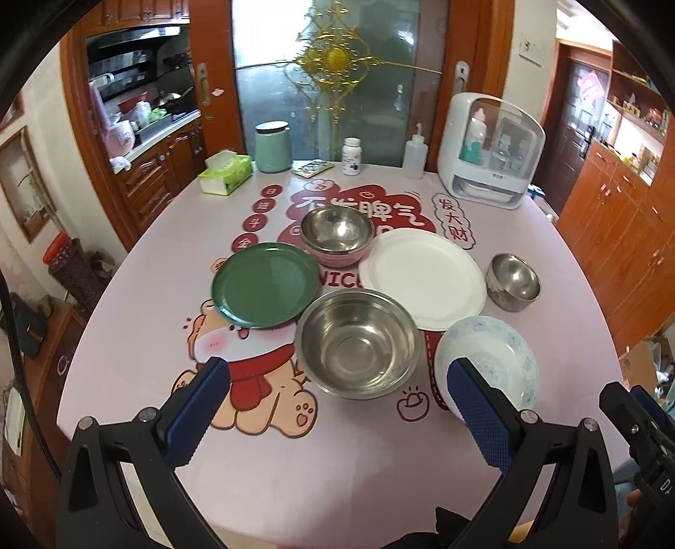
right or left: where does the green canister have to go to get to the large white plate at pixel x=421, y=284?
Right
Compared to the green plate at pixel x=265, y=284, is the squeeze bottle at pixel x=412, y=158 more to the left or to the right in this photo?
Right
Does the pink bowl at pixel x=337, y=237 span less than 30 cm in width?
Yep
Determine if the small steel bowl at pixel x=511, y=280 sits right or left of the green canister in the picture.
Right
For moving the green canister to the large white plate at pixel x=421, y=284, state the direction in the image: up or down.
Down
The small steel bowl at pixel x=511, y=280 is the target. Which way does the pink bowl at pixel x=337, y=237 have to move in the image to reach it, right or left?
Right
